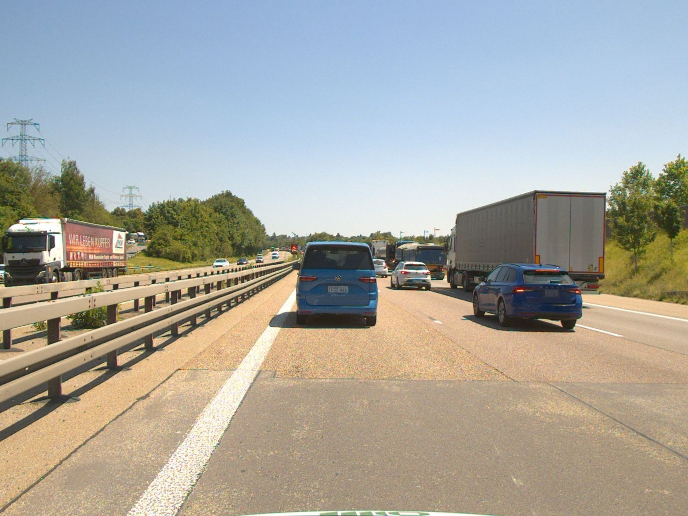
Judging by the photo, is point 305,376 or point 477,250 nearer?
point 305,376

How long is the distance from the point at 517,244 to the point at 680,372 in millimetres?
17190

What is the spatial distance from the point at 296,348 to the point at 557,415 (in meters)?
5.54

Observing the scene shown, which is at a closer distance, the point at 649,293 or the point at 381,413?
the point at 381,413

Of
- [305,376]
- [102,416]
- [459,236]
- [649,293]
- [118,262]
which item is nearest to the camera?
[102,416]

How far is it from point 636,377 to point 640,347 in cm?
378

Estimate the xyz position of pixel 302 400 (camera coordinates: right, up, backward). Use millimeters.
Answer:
(-440, -1457, -7427)

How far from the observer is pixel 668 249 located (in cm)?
4587

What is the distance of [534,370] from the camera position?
975 centimetres

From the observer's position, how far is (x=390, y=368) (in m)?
9.83

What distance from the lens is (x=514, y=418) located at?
6.75 m

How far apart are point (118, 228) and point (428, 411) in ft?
163

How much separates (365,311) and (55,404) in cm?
884

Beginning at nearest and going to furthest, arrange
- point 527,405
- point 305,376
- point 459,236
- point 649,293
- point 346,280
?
1. point 527,405
2. point 305,376
3. point 346,280
4. point 649,293
5. point 459,236

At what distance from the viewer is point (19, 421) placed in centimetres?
640

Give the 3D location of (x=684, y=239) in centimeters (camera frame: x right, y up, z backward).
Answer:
(2215, 114, -4538)

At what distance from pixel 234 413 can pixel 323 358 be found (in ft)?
12.7

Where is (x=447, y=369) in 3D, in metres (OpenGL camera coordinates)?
(1.46, -1.50, -9.83)

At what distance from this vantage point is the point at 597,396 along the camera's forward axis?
7.97 meters

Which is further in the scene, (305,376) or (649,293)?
(649,293)

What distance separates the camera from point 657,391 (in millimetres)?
8336

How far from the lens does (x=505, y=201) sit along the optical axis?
93.3 feet

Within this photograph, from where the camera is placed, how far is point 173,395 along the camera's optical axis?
7709 mm
